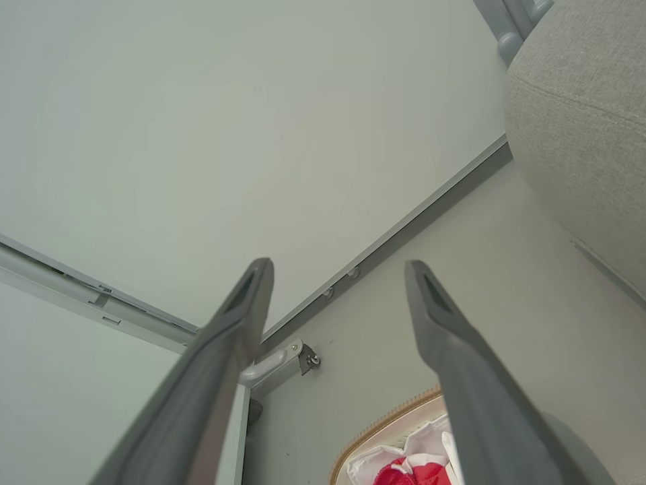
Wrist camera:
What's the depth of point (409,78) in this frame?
21.4 inches
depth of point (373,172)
25.1 inches
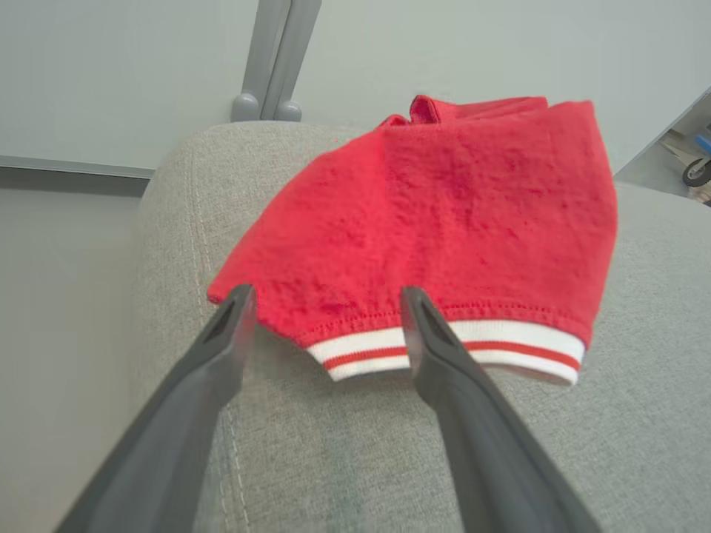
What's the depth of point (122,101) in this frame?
17.0 inches
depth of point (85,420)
13.7 inches
